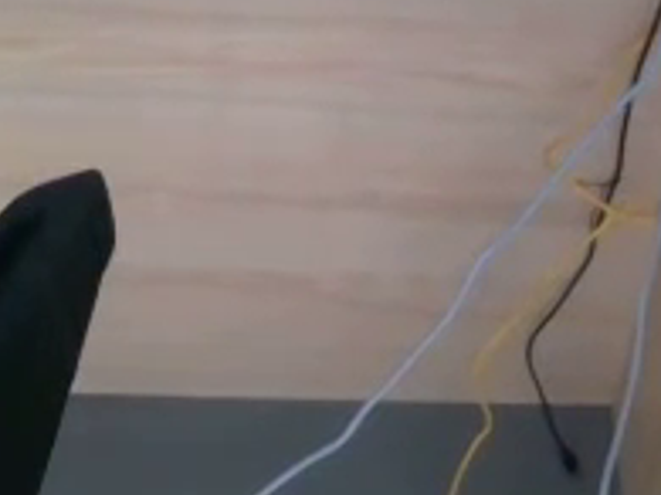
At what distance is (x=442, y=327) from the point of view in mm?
1126

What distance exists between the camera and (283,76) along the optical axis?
0.92 metres

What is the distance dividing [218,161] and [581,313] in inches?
15.24

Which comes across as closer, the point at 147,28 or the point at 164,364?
the point at 147,28

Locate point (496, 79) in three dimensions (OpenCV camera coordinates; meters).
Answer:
(0.136, -0.135, 0.902)

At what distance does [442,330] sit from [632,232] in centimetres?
22.8

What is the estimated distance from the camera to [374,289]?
43.07 inches

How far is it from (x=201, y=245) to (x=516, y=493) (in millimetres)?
407

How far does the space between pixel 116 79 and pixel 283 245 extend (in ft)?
0.74

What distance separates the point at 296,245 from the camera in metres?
1.06

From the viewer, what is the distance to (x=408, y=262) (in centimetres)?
106.3

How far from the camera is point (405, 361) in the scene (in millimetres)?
1169

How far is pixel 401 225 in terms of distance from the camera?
1029 millimetres

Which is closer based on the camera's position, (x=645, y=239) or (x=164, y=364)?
(x=645, y=239)

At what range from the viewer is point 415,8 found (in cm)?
86.0

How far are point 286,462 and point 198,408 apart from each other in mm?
115

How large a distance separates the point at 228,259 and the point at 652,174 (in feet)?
1.32

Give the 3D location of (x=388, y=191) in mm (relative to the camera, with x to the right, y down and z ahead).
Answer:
(53, -48, 999)

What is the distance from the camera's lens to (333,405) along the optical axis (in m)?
1.21

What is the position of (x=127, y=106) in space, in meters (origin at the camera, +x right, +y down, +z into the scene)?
(-0.166, -0.115, 0.951)
